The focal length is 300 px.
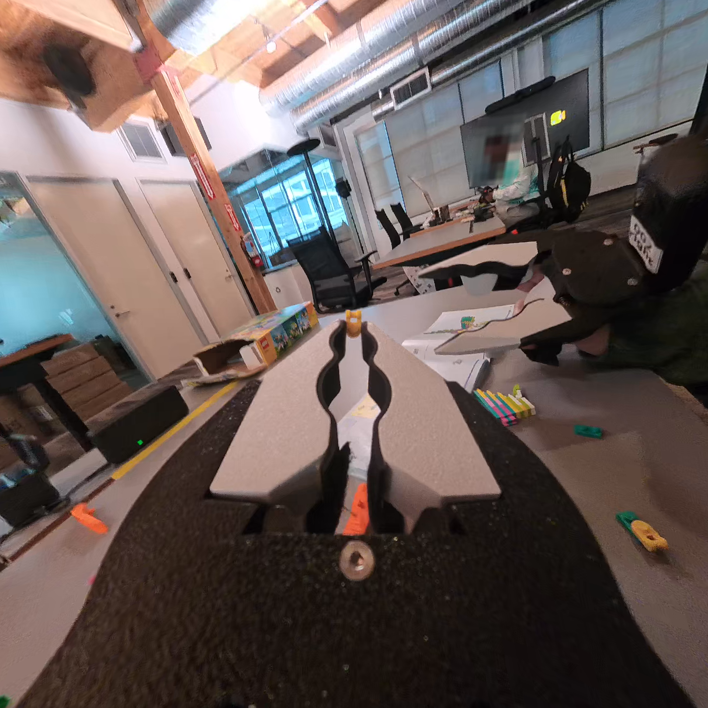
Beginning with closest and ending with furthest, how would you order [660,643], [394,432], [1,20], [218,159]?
[394,432] < [660,643] < [1,20] < [218,159]

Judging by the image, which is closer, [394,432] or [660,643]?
[394,432]

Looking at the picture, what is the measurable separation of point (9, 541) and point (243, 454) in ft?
1.604

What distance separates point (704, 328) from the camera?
0.756ft

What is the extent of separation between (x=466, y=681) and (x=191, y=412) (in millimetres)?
573

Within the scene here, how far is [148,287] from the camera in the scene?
12.796ft

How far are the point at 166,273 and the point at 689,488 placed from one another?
16.245ft

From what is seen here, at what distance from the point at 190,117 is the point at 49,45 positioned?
1.291 metres

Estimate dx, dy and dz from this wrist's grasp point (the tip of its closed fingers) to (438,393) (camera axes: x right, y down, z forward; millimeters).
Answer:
(26, 27, -61)

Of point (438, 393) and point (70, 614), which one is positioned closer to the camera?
point (438, 393)

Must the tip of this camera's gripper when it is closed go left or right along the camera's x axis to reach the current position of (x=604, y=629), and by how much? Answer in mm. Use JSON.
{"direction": "right", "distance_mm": 38}

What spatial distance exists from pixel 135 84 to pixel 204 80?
149.0 centimetres

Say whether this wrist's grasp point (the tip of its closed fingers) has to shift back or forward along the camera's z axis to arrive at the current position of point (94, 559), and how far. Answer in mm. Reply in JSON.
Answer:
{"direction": "forward", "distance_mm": 115}

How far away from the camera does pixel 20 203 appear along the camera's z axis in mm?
2953

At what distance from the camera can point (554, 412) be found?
248mm

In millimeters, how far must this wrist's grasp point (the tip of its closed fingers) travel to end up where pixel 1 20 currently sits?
4831

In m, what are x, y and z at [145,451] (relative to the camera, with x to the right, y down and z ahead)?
(-0.304, 0.143, 0.434)

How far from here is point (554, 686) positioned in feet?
0.125

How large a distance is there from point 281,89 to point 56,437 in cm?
502.7

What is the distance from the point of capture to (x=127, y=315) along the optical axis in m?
3.638

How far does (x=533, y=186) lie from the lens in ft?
8.973

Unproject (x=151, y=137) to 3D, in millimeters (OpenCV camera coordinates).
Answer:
(-2795, -2988, 4098)

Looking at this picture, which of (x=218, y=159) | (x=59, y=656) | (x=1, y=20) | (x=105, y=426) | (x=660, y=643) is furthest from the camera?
(x=218, y=159)

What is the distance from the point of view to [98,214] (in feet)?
11.523

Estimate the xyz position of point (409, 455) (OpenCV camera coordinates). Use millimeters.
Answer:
(14, 24, 72)

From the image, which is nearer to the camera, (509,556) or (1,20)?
(509,556)

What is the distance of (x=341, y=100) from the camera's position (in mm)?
4640
